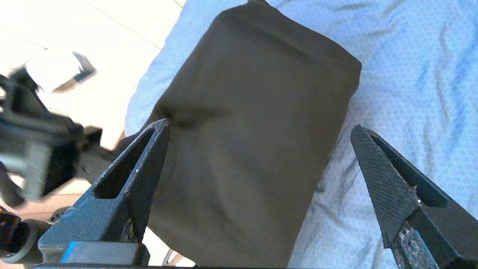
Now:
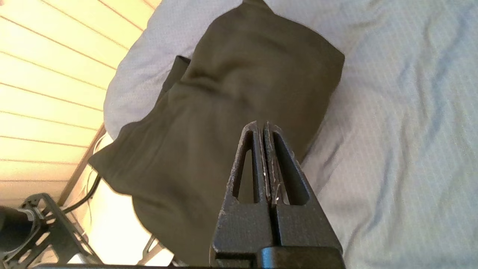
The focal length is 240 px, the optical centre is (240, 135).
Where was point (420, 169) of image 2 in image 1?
[445, 171]
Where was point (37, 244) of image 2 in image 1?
hidden
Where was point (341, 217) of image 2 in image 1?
[367, 220]
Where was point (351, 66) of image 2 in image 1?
[368, 73]
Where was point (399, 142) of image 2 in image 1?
[421, 145]
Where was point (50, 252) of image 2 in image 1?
hidden
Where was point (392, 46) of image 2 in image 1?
[408, 52]
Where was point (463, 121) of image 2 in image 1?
out of view
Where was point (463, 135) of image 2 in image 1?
out of view
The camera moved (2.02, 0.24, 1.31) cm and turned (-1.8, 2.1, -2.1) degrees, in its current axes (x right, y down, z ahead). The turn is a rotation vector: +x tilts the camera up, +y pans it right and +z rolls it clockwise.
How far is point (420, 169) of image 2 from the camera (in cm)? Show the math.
In image 1: (445, 171)
Lens distortion: small
Corrected for the turn = (445, 171) rotated by (1.8, -2.1, 2.1) degrees = (428, 169)
Parallax in x = 428 - 420 = 8 px, too small to triangulate
Depth: about 26.8 cm
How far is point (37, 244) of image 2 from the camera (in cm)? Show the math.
In image 1: hidden, so can't triangulate
Depth: about 51.0 cm
